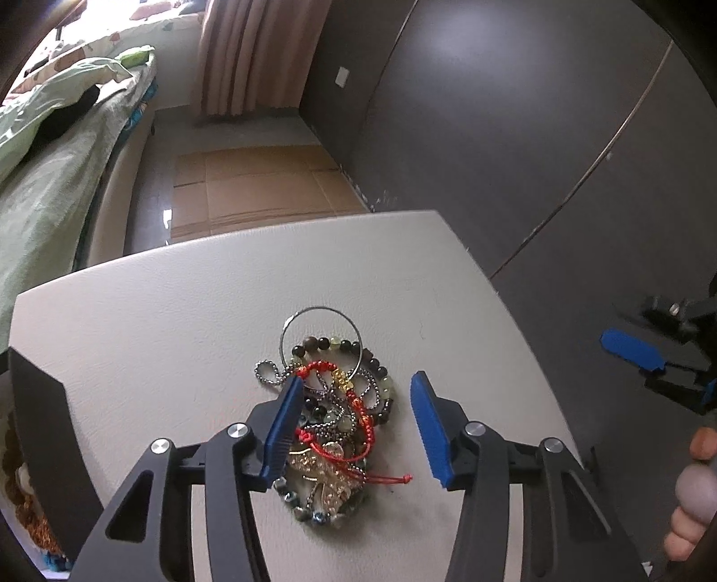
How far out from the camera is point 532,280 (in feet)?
1.71

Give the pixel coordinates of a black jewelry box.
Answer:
(43, 452)

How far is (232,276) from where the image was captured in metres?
0.17

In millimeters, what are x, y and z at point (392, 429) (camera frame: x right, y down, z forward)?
(20, 75, 155)

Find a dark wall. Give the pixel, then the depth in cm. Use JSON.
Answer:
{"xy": [516, 134], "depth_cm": 44.2}

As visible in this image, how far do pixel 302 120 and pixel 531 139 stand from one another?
129.9cm

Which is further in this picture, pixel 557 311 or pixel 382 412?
pixel 557 311

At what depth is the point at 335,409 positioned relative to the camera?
5.58 inches

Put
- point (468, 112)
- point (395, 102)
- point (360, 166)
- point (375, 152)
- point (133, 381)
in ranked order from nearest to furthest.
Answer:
point (133, 381)
point (468, 112)
point (395, 102)
point (375, 152)
point (360, 166)

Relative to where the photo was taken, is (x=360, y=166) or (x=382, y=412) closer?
(x=382, y=412)

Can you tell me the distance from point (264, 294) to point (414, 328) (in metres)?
0.11

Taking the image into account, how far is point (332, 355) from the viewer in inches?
6.57

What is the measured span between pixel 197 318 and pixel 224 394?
0.05 m

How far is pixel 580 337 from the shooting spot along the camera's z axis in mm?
435

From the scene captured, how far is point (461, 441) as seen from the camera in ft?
0.24

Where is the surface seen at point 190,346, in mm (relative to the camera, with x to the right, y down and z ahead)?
(-100, 24, 141)

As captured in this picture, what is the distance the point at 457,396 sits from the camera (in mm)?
180

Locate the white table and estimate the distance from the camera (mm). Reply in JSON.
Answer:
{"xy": [179, 314], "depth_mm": 148}

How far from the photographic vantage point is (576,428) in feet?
1.48

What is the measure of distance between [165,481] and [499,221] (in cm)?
67.8
